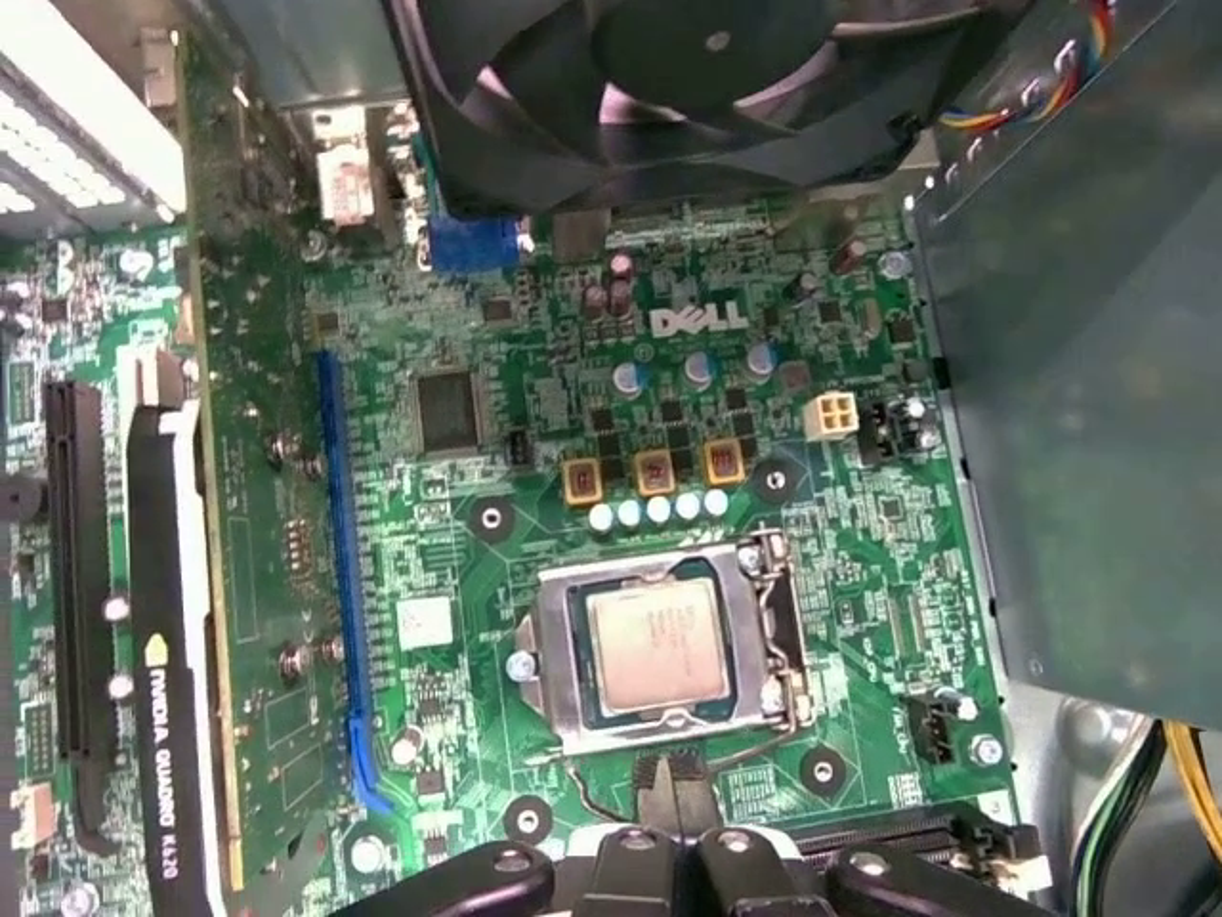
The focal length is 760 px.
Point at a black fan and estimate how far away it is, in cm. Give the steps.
Location: (558, 104)
Edge pixels: (419, 107), (940, 107)
Size in the image = 940 - 419 = 521 px
True size ~ 9.2 cm
Distance from the camera = focal length * true size / size in the image = 760 * 9.2 / 521 = 13.4 cm
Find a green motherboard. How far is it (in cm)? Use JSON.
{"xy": [545, 428], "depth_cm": 19.7}
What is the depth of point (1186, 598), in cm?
14.2
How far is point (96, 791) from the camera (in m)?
0.167
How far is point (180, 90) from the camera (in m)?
0.130
